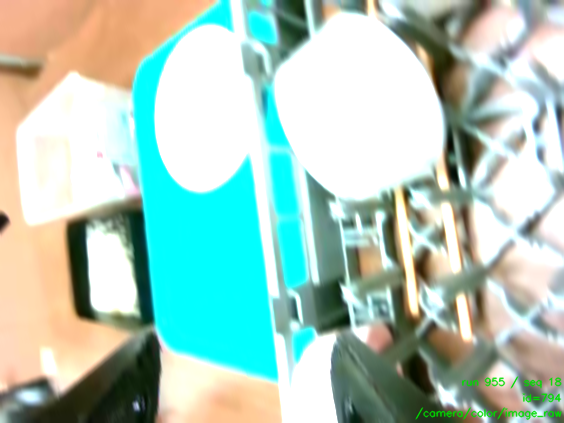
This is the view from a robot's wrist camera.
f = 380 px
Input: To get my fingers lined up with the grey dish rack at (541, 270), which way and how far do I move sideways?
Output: Probably 182 mm right.
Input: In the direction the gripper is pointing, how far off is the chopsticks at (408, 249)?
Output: That'd be 166 mm.
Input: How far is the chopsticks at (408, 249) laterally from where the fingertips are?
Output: Roughly 117 mm right.
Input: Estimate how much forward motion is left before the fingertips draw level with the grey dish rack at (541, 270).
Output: Close to 125 mm.
